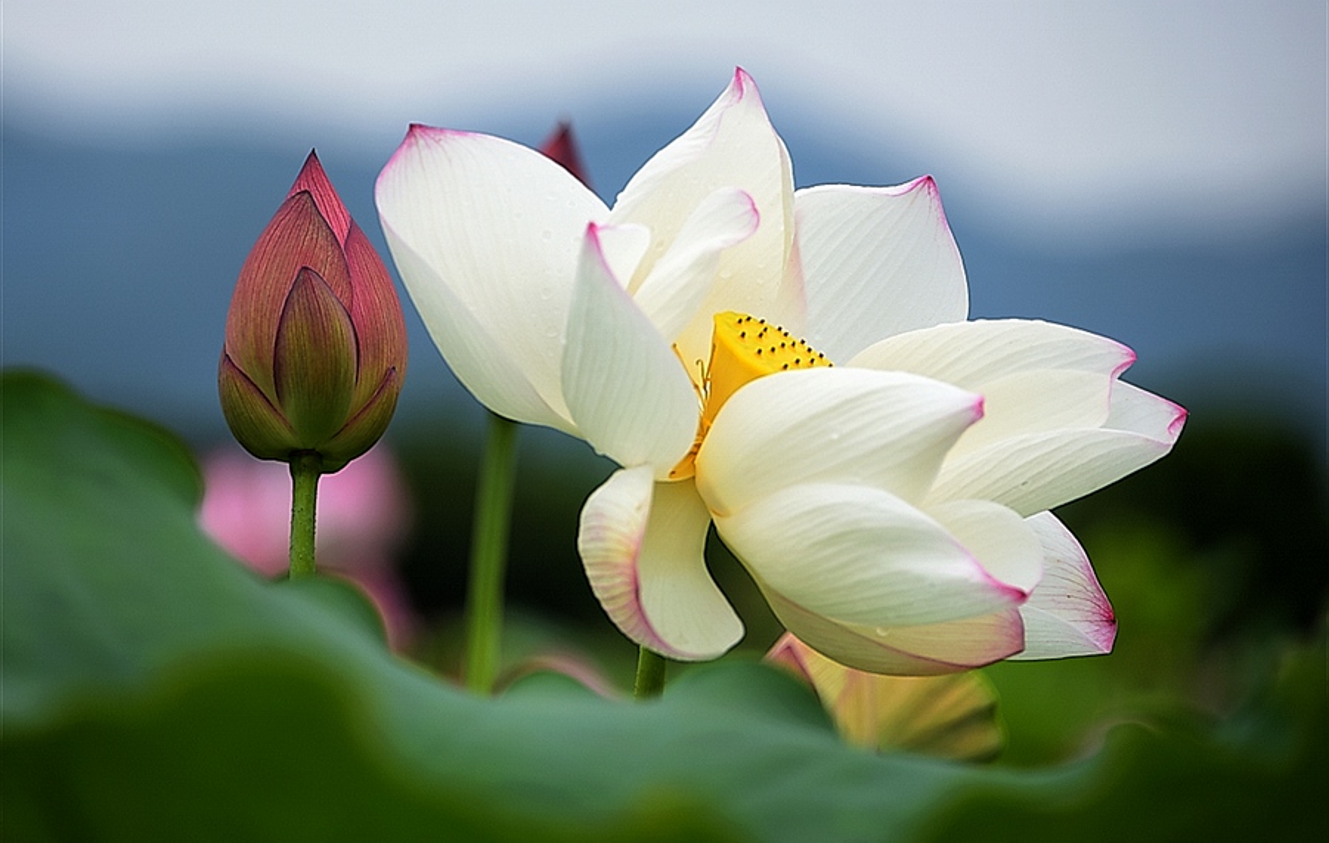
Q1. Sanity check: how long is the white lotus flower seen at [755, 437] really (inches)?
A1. 8.3

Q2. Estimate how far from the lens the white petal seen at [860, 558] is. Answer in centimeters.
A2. 51.6

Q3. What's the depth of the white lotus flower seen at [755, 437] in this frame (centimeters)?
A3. 54.1

